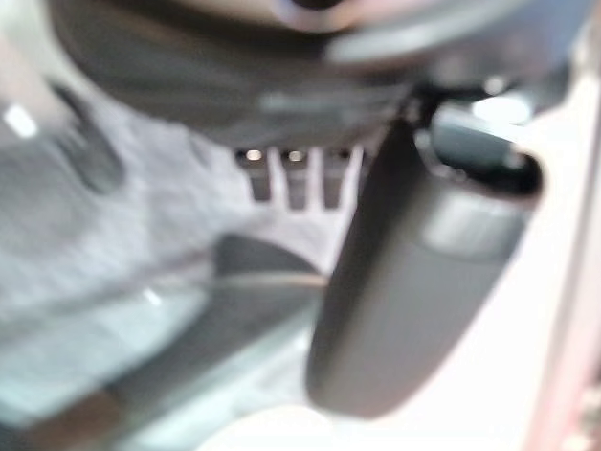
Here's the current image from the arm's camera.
Question: Does the camera see pixel (381, 47) from a shorter distance than pixel (376, 129)?
Options: No | Yes
Answer: Yes

Question: Depth-wise, pixel (445, 345) or pixel (124, 137): which comes first?
Options: pixel (445, 345) | pixel (124, 137)
Answer: pixel (445, 345)

Question: How far away does pixel (363, 371) sit from the point where this was shot?
Options: 7.6 cm | 4.9 cm
Answer: 7.6 cm

Question: Give the depth of pixel (120, 415) relative to the camera.
Options: 27.5 cm | 48.5 cm
Answer: 27.5 cm

Question: How far from the camera would you say pixel (162, 207) is?
Options: 54.0 cm | 109.5 cm
Answer: 54.0 cm

